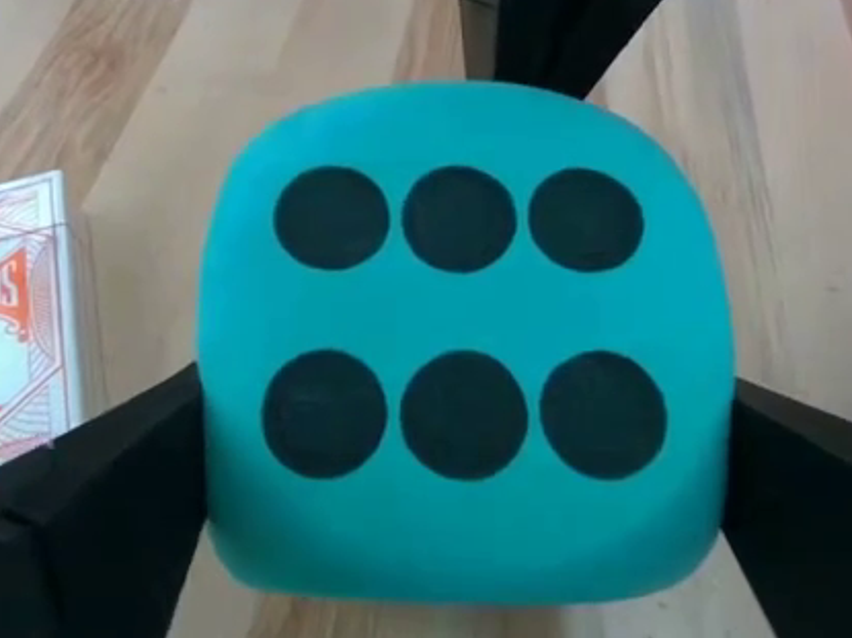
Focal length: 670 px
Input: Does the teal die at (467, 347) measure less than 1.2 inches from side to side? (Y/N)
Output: N.
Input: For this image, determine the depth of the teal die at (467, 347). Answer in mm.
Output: Approximately 92 millimetres.
